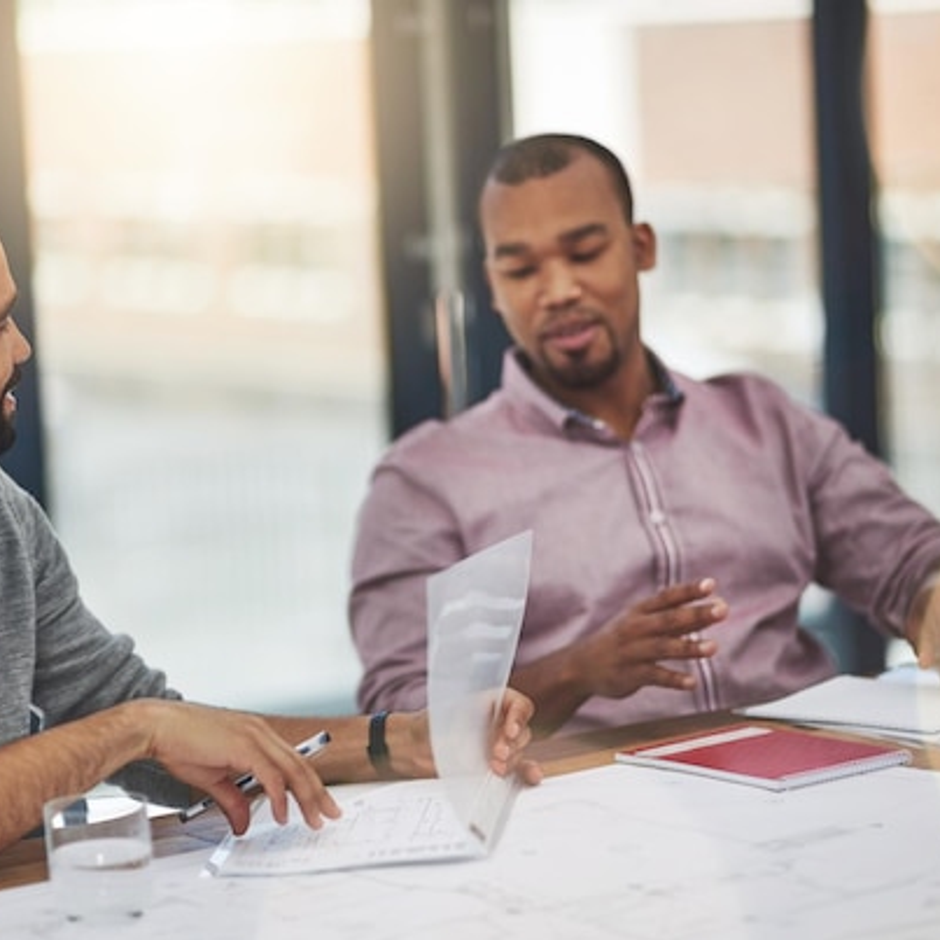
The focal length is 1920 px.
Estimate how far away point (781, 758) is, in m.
1.812
